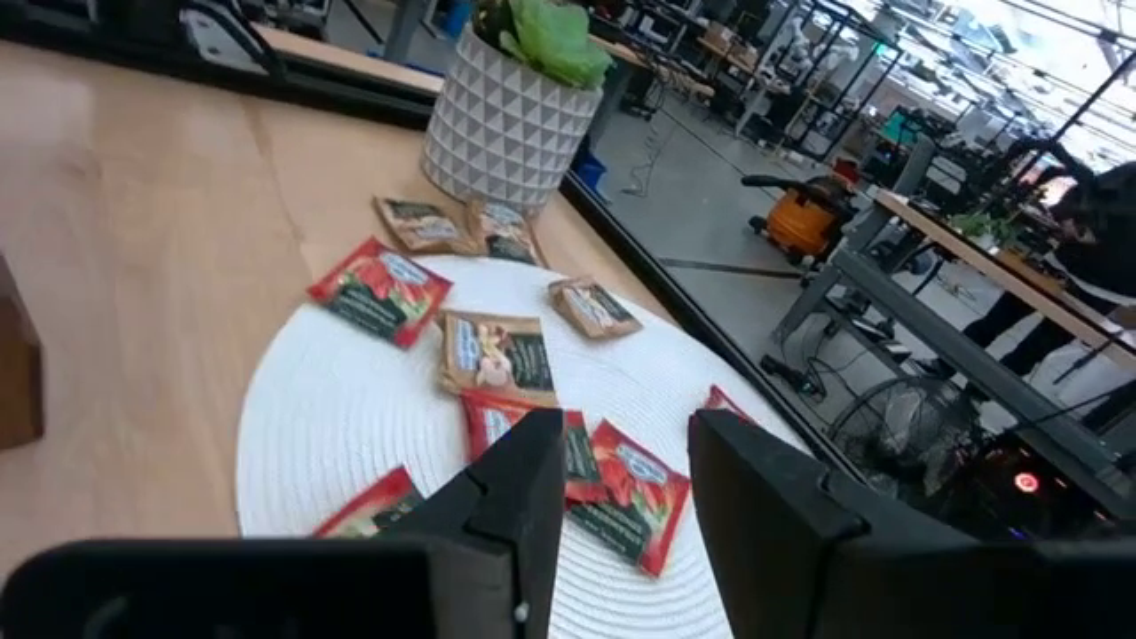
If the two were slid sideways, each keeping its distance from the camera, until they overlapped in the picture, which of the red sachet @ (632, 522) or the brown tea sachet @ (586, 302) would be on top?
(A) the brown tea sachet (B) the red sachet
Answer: B
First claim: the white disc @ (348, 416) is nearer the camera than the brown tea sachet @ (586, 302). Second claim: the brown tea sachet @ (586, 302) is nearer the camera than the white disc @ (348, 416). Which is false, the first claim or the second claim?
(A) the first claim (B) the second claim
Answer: B
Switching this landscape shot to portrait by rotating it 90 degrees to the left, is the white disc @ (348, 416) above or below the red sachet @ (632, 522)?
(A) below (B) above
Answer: A
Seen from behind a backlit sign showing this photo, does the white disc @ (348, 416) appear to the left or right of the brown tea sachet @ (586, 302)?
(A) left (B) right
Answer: B
